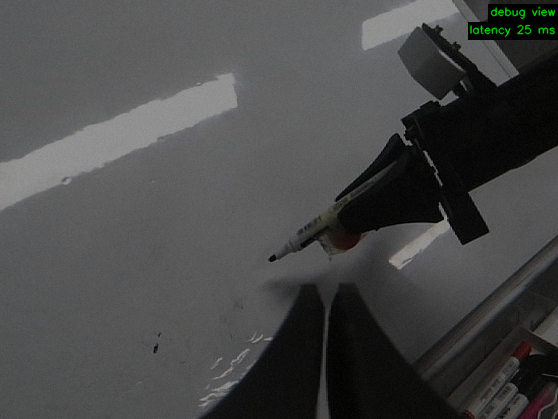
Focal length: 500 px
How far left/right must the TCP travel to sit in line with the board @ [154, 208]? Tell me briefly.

To line the gripper up with the board @ [154, 208], it needs to move 12.9 centimetres left.

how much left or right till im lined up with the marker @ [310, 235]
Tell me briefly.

The left/right gap between the gripper fingers and the marker @ [310, 235] measures 0.8 centimetres left.

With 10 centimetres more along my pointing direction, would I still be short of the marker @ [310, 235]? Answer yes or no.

yes

